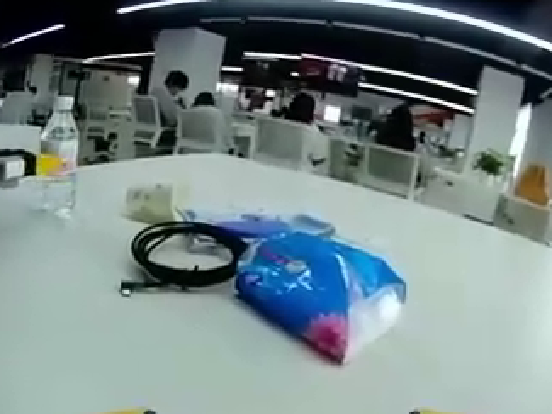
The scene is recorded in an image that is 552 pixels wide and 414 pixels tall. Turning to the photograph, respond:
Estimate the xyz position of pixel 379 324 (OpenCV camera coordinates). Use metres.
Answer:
(0.094, 0.104, 0.301)

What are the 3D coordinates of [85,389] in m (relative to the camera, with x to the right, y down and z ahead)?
(-0.129, 0.118, 0.193)

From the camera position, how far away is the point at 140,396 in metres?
0.201

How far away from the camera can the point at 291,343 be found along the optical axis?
0.290 m

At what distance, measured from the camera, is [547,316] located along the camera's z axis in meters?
0.411

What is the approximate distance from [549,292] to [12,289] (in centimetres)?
80.1

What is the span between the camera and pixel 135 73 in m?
5.419

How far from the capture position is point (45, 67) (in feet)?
15.676

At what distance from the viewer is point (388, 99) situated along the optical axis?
5295mm

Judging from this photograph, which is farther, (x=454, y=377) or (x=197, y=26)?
(x=197, y=26)

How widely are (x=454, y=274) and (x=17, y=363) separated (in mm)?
573

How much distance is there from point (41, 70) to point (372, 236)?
6256mm

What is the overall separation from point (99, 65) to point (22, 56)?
141.5cm

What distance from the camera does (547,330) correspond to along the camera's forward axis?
0.369 meters

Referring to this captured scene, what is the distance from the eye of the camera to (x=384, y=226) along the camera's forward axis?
0.716 metres

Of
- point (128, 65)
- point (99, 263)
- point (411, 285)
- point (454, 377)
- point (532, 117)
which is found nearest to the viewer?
point (454, 377)

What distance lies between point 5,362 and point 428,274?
1.726 ft

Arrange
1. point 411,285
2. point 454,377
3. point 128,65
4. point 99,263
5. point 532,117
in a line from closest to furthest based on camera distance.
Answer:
point 454,377 → point 99,263 → point 411,285 → point 532,117 → point 128,65

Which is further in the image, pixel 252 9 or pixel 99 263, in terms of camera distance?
pixel 252 9

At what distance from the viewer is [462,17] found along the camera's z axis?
3.596 m

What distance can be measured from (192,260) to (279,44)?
18.996 ft

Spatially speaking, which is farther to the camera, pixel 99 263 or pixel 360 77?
pixel 360 77

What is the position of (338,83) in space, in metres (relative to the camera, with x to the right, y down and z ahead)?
(0.967, -1.934, 5.328)
